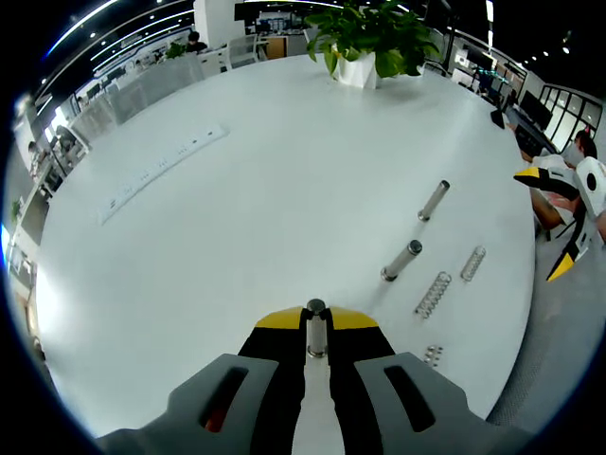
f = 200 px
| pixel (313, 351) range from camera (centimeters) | 14 |
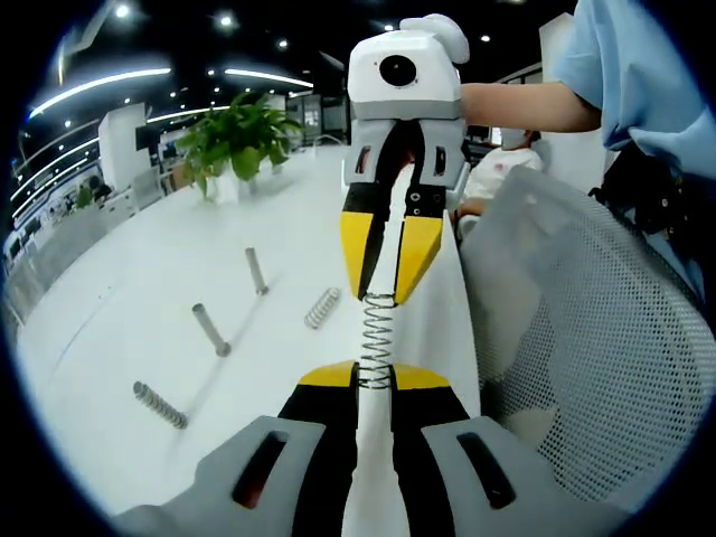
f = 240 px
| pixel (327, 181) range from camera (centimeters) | 69 |
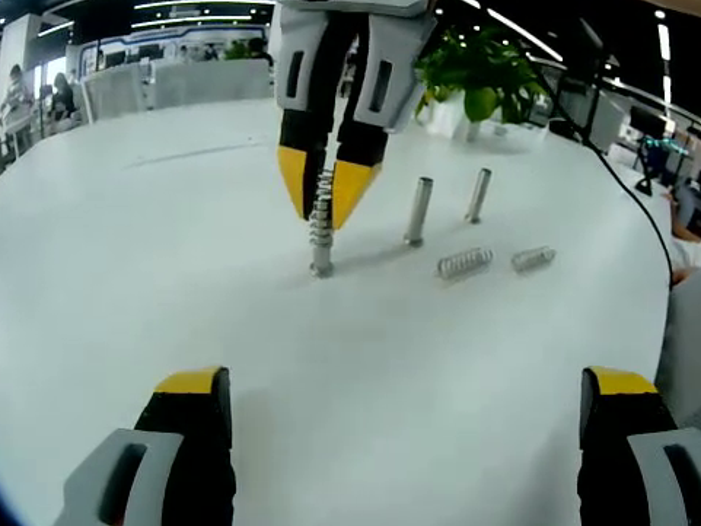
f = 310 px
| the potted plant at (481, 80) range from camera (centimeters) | 53 |
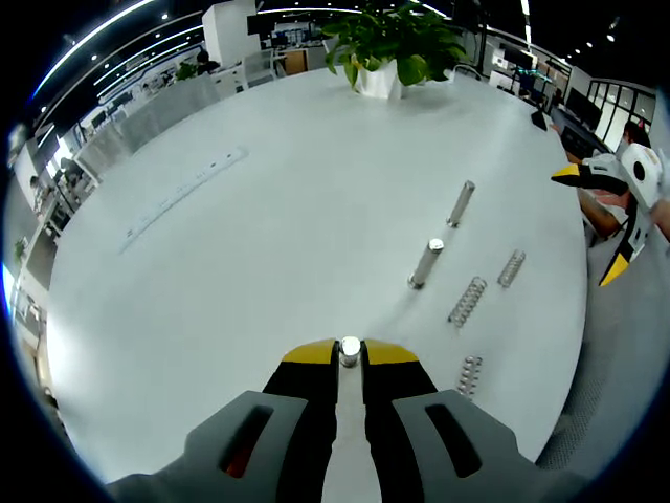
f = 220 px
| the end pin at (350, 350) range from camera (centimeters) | 11 |
